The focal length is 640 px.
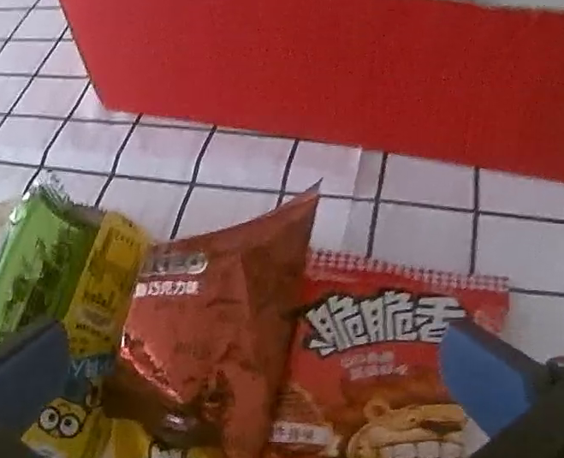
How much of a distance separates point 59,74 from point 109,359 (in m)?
0.22

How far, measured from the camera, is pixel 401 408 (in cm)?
21.0

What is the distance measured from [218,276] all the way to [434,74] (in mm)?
127

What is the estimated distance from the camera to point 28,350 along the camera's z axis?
11.0cm

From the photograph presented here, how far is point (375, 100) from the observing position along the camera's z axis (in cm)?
28.5

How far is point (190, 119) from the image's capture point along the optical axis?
34.4 centimetres

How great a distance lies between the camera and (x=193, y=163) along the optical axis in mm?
327

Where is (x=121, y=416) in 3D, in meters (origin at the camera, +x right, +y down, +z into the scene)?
(-0.062, 0.073, 0.235)

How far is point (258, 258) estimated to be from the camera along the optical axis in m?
0.21

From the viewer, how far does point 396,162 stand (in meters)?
0.31

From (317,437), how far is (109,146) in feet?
0.68

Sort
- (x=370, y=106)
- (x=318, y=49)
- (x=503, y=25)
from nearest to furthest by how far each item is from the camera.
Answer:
(x=503, y=25), (x=318, y=49), (x=370, y=106)

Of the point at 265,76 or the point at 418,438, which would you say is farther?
the point at 265,76

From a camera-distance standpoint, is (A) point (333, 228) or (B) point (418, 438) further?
(A) point (333, 228)

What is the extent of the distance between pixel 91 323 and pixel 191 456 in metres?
0.07

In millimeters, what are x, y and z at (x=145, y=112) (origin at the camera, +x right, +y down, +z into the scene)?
(-77, -65, 349)

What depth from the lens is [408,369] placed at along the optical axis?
0.22 metres

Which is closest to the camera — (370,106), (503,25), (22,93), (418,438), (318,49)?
(418,438)

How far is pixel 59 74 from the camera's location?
0.39 metres

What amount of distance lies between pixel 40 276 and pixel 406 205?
0.545ft

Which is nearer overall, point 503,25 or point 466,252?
point 503,25

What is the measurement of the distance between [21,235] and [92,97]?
0.505 ft

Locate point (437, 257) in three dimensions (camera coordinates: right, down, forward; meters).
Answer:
(0.069, 0.013, 0.277)
